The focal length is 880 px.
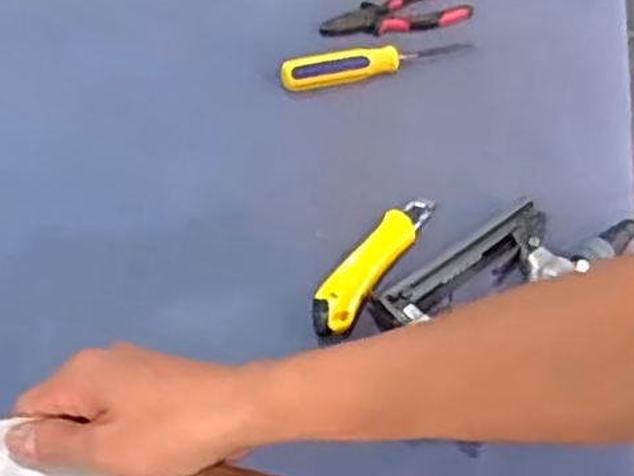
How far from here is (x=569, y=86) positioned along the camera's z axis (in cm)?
89.9

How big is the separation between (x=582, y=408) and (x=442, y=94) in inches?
20.29

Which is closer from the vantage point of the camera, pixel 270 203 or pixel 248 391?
pixel 248 391

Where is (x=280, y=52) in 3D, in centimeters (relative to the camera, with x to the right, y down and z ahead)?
(-3.5, -18.1, 86.6)

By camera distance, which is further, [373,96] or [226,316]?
[373,96]

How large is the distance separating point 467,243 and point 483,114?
16.2 centimetres

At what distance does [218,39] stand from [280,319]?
0.312 m

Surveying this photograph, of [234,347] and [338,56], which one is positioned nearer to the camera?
[234,347]

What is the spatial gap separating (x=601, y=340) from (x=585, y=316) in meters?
0.013

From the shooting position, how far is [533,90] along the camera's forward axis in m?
0.887

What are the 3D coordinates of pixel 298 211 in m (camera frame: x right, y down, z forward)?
(-0.016, -0.023, 0.770)

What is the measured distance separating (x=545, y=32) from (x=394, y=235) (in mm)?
333

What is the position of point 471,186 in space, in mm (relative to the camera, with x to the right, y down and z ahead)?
(142, -48, 805)

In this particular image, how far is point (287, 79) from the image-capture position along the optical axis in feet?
2.747

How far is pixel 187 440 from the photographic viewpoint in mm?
404

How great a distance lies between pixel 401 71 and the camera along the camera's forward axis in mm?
861

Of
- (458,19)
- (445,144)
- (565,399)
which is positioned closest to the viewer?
(565,399)

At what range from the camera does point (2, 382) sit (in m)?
0.701

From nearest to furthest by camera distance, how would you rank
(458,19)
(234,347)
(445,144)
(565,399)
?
(565,399), (234,347), (445,144), (458,19)

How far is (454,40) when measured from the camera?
90.0 cm

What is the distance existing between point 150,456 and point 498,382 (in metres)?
0.165

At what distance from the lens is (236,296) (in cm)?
72.9

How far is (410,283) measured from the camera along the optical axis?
72.3 centimetres
